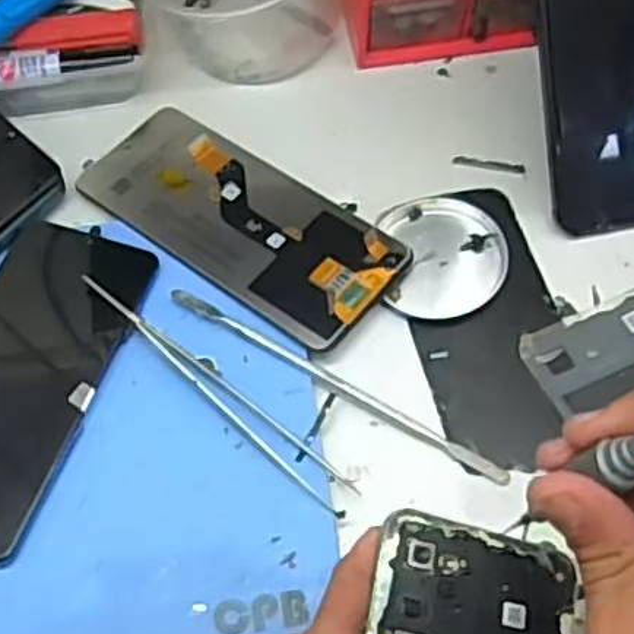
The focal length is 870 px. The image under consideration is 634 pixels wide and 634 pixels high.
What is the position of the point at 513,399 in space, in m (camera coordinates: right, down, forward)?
(0.086, 0.037, 0.391)

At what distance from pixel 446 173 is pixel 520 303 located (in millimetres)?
85

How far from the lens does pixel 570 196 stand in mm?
426

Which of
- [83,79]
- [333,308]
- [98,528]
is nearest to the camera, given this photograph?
[98,528]

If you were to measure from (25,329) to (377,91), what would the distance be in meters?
0.316

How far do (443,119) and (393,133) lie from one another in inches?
1.12

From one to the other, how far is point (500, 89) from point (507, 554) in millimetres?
268

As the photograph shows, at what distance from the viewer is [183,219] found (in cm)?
42.9

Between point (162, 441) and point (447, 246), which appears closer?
point (162, 441)

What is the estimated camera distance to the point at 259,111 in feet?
1.575

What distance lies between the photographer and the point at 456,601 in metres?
0.315

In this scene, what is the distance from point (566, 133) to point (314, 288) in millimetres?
139

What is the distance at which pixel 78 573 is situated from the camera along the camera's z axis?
34.0 centimetres

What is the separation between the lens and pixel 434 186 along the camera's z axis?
0.452 m

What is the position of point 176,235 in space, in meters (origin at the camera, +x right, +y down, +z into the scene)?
(-0.069, -0.039, 0.424)

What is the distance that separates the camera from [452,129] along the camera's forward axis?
476 millimetres

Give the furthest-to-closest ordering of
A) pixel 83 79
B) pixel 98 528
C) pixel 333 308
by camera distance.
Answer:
pixel 83 79 → pixel 333 308 → pixel 98 528

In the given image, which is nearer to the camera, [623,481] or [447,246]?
[623,481]

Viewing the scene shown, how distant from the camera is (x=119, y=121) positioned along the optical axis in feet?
1.541

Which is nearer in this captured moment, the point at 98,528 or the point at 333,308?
the point at 98,528

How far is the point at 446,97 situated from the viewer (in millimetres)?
490

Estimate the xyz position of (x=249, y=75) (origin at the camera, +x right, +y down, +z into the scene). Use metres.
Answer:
(-0.038, -0.134, 0.489)

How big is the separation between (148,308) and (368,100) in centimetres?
17.9
